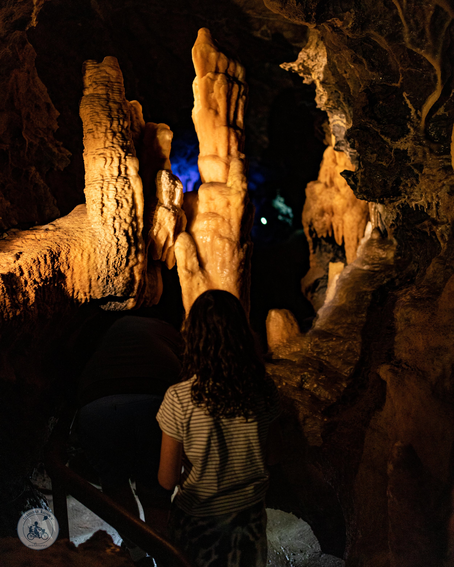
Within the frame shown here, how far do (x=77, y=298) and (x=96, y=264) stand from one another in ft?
0.87

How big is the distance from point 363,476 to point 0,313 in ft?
6.79

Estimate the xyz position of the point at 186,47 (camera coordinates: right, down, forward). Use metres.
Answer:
(-0.56, -3.23, 4.92)

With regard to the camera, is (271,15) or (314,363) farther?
(271,15)

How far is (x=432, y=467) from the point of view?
1443 mm

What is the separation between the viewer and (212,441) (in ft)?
4.01

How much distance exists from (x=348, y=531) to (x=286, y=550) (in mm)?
614

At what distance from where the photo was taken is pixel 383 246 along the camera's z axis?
394 cm

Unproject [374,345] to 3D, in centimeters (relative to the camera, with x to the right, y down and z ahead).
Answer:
(111, 47, 272)

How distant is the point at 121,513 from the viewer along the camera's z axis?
156cm

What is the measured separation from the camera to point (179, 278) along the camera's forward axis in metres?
3.44

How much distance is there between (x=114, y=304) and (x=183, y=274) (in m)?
0.66

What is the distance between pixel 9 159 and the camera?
9.36 ft

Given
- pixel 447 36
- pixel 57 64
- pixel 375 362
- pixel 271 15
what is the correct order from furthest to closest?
1. pixel 271 15
2. pixel 57 64
3. pixel 375 362
4. pixel 447 36

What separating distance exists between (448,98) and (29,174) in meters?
3.15

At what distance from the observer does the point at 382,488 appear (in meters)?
1.77

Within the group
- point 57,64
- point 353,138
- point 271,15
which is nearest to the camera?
point 353,138

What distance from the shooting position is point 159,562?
56.1 inches

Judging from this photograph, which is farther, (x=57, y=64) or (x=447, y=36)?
(x=57, y=64)

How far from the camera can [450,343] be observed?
5.19 ft

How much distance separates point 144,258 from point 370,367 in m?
1.88

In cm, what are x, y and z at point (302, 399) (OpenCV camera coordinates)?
(59, 90, 279)

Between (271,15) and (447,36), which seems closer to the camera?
(447,36)
